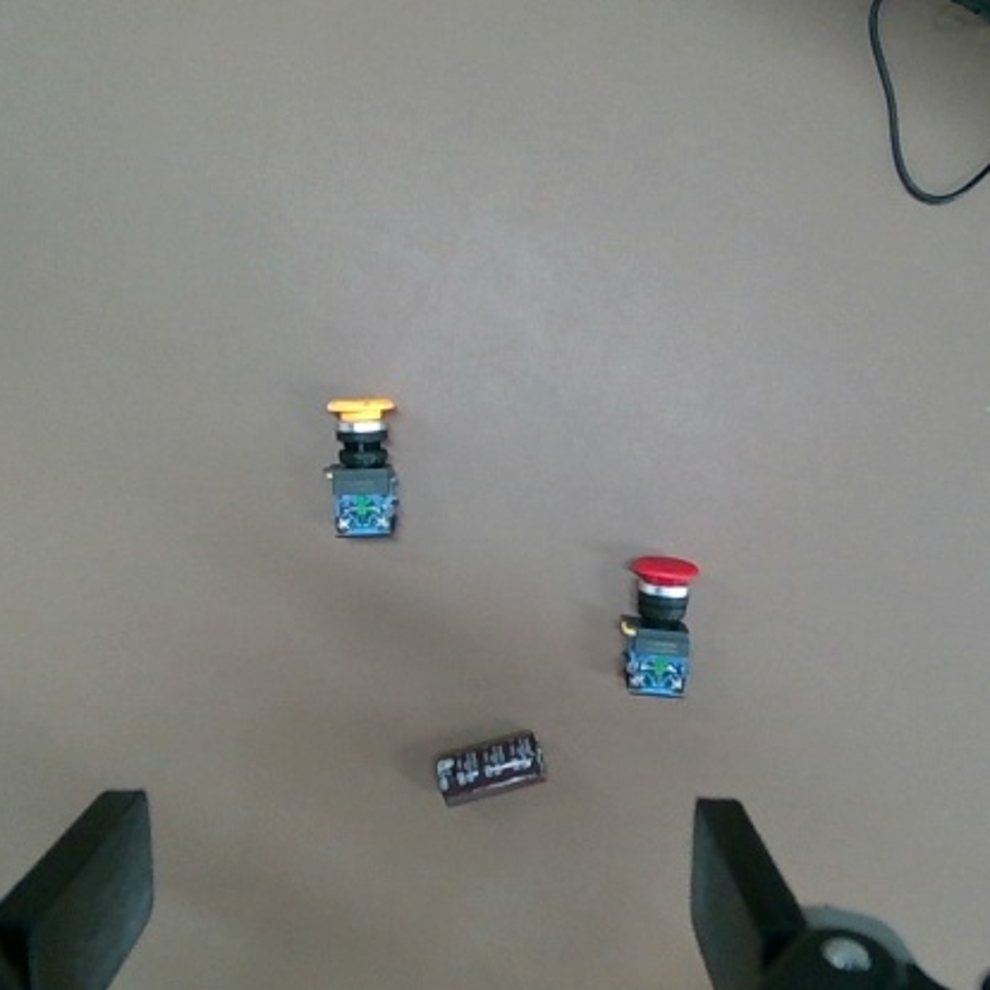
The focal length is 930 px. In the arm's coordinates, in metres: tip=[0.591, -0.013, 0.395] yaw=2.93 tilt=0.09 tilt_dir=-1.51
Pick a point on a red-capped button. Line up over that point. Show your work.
Red-capped button: pixel (658, 570)
Going straight down, the gripper lands at: (484, 565)
Offset right in the image ~ 0.102 m
Offset up in the image ~ -0.003 m
Image right, in the arm's axes = (cos(yaw), sin(yaw)) = (cos(2.93), sin(2.93)) = (-0.978, 0.210)
Image up, in the arm's axes = (-sin(yaw), cos(yaw)) = (-0.210, -0.978)
Move = offset right * image right + offset up * image up = 0.102 * (-0.978, 0.210) + (-0.003) * (-0.210, -0.978) = (-0.099, 0.024) m
Goal = tip + move = (0.591, -0.013) + (-0.099, 0.024) = (0.492, 0.011) m
Distance to move = sqrt((-0.099)**2 + 0.024**2) = 0.102 m
Already lined up (within 0.02 m)? 0.102 >= 0.02, so no
